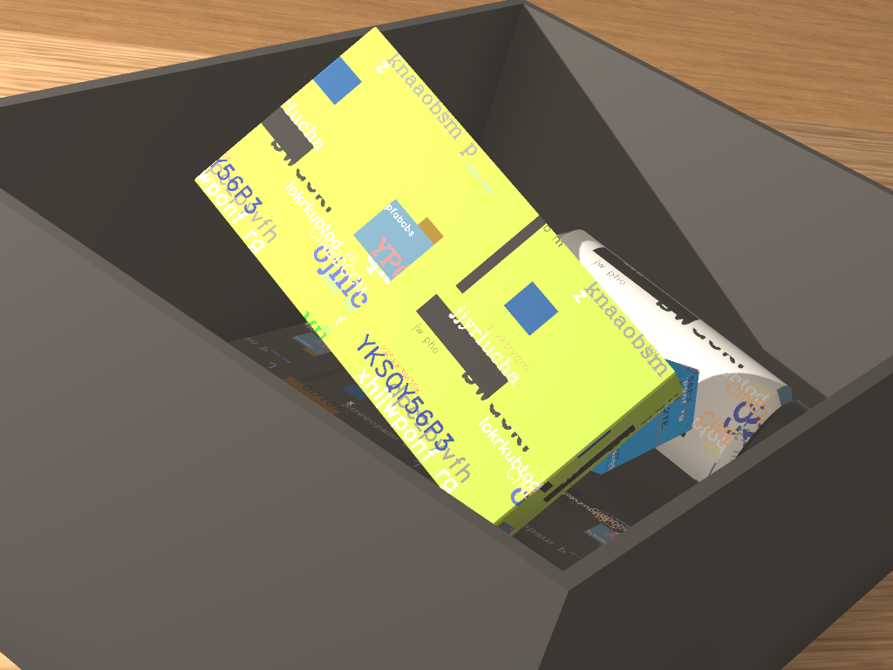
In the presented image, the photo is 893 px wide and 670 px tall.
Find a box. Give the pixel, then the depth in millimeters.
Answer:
(439, 286), 676 millimeters

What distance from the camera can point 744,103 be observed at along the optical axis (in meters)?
3.54

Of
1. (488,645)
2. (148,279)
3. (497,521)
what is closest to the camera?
(488,645)

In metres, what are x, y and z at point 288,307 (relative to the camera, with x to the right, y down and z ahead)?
(-0.078, -0.014, 0.897)

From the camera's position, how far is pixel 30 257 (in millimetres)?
601

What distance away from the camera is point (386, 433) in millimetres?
743

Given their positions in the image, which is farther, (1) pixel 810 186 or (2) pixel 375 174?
(1) pixel 810 186

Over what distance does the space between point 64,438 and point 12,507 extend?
4.4 cm

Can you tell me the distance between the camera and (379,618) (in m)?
0.55

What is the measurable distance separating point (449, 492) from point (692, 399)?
6.15 inches

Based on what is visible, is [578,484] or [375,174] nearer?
[375,174]

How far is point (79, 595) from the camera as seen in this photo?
24.86 inches

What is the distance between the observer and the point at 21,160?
68.7 centimetres

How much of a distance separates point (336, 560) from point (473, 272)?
0.521 ft

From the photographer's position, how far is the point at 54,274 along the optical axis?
59.6 cm

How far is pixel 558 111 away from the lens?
935 mm

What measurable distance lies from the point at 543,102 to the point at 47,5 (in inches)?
87.55

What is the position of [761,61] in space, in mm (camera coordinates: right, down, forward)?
(660, -572, 3794)
